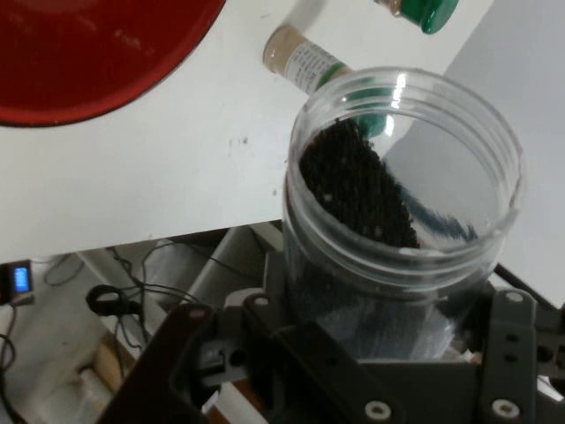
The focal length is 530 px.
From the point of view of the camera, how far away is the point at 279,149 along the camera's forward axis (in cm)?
53.4

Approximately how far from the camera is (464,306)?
0.15 m

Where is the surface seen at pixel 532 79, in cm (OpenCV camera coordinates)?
(42.3, -22.5, 91.5)

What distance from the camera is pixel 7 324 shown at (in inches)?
53.45

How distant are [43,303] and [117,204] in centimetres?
117.8

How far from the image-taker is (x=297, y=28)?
0.42 m

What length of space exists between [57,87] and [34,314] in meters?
1.36

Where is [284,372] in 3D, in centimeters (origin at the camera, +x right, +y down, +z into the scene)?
(0.0, 3.5, 11.7)

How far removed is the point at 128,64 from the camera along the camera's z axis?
247 millimetres

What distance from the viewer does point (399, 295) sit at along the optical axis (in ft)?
0.47

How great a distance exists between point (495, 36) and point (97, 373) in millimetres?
1563

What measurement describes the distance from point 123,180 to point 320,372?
0.31 meters

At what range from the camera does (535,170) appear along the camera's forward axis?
0.95m

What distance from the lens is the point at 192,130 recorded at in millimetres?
403

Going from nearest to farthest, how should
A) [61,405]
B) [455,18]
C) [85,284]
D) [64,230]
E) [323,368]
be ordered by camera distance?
[323,368], [64,230], [455,18], [85,284], [61,405]

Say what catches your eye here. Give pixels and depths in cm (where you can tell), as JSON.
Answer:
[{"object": "spice bottle", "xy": [305, 60], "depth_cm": 39.2}, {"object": "red bowl", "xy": [89, 62], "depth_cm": 24.1}, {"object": "jar", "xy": [402, 222]}]

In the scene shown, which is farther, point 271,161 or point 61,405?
point 61,405

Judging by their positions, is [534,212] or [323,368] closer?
[323,368]
